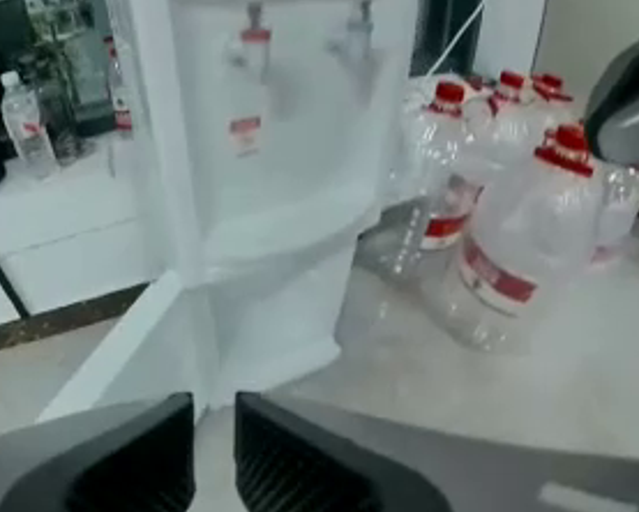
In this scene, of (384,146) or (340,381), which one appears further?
(340,381)

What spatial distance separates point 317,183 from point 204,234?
160mm

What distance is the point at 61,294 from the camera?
656 mm

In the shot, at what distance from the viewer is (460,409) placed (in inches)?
29.43

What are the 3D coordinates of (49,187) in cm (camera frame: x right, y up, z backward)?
(-51.1, 12.8, -52.5)

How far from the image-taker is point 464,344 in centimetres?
87.3

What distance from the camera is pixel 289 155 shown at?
0.391 m

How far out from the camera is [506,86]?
855mm

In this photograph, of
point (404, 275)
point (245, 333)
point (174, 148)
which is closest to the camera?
point (174, 148)

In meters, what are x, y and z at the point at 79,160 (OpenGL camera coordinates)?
(-0.509, 0.208, -0.610)

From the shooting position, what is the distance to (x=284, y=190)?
42.0 cm

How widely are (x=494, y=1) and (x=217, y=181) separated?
137.8cm

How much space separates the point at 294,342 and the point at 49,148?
2.155 ft

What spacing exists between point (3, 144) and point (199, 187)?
63.0cm

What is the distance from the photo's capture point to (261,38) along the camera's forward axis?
0.265 m

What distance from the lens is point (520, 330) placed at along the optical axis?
817mm

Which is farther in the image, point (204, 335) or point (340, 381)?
point (340, 381)

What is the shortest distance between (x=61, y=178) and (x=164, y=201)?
43.8cm

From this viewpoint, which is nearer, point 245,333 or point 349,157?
point 349,157

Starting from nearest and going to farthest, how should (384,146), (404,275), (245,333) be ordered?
(384,146) → (245,333) → (404,275)

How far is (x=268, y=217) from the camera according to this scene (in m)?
0.420

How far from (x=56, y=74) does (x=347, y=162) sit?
649 mm

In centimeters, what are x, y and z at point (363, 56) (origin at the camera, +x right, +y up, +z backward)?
(5.6, 21.0, -34.7)
